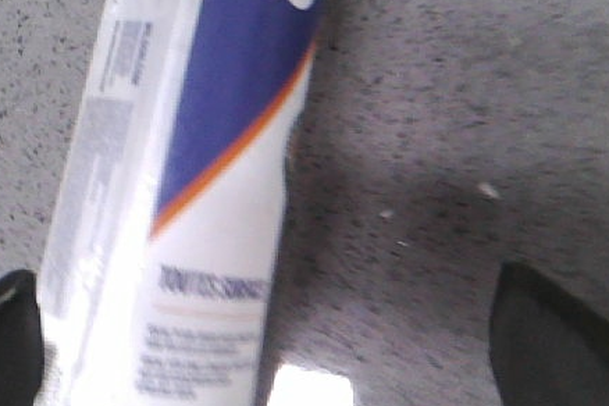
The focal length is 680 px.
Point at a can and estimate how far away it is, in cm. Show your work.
Pixel: (157, 269)
Edge pixels: (74, 133), (282, 171)
Apparent size = sqrt((282 - 74)**2 + (171 - 133)**2) = 211 px
Physical size ~ 6.6 cm
Distance from the camera = focal length * physical size / apparent size = 680 * 6.6 / 211 = 21.3 cm
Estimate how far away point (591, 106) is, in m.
0.257
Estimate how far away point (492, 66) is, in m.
0.265
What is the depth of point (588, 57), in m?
0.261
